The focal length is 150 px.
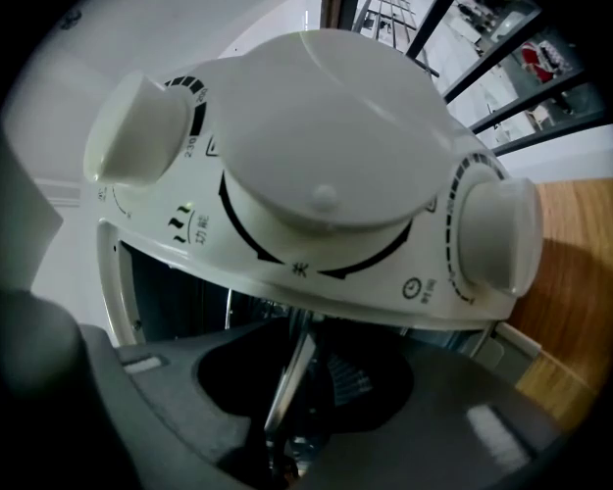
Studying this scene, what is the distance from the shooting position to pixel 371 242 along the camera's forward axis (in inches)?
2.54

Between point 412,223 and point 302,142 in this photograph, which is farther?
point 412,223

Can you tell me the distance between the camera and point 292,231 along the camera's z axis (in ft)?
0.21

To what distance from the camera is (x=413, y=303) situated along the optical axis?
66 mm

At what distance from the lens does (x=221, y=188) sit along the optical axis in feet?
0.20

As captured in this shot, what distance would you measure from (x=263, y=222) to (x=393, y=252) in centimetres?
6.2

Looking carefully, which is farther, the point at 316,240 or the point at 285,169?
the point at 316,240

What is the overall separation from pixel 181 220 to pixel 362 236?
3.54 inches

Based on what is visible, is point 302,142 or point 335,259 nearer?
point 302,142

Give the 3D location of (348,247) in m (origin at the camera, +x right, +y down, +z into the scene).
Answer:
(0.019, 0.001, 0.065)

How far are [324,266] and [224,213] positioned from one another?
52mm

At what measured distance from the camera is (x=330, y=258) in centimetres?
6.5

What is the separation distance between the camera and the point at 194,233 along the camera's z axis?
63 mm

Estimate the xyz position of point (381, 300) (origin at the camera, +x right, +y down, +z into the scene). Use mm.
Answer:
(37, 27, 66)

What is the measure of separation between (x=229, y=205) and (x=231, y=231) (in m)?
0.01

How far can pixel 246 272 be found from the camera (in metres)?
0.07

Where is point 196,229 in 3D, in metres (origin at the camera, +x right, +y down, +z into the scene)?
(-0.054, -0.008, 0.063)

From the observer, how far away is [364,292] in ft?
0.22

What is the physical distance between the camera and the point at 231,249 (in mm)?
65
